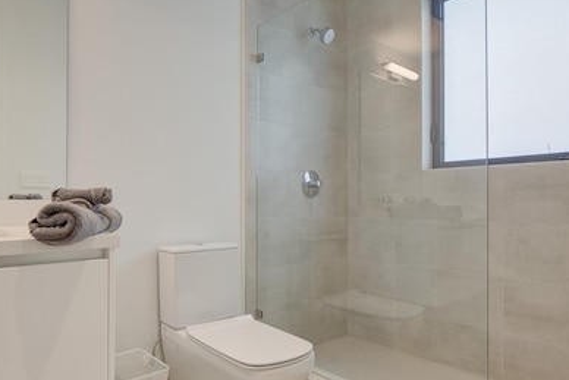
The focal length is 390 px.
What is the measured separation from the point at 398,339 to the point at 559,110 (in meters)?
1.36

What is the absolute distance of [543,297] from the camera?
2102 millimetres

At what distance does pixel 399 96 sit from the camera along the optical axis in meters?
2.26

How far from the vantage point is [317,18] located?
7.57ft

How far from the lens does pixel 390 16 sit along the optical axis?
2.18 meters

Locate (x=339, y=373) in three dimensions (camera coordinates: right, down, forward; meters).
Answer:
(0.25, 0.89, 1.97)

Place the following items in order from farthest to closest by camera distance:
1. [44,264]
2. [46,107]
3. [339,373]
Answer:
[339,373], [46,107], [44,264]

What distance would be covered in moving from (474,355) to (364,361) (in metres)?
0.49

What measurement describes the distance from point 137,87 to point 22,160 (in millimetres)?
591

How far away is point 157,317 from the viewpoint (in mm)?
1739

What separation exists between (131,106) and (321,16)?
4.03ft

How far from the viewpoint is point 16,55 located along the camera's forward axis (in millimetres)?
1358

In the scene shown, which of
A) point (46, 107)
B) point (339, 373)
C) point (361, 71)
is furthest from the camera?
point (361, 71)

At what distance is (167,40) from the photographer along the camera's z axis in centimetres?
182

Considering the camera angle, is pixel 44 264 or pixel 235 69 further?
pixel 235 69

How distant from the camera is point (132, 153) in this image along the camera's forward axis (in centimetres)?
167

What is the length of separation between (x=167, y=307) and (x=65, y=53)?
3.77 ft

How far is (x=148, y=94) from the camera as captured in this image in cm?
174

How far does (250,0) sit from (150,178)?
116cm

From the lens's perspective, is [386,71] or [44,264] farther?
[386,71]

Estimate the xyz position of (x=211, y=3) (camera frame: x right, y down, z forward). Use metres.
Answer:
(-0.39, -0.95, 2.01)

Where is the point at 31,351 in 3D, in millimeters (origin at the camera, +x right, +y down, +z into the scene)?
(-621, 397, 862)
